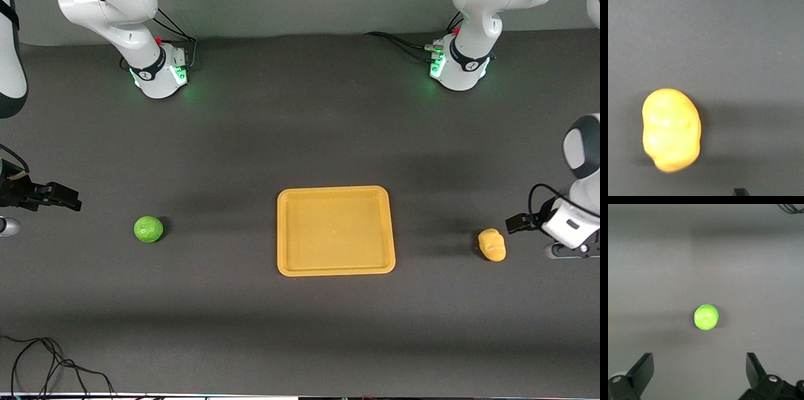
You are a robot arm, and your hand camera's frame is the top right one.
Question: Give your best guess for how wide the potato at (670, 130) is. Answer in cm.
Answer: I'd say 6.3 cm.

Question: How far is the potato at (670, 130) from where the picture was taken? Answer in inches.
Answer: Around 10.9 in.

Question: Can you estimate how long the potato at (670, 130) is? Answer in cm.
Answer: I'd guess 9.1 cm.

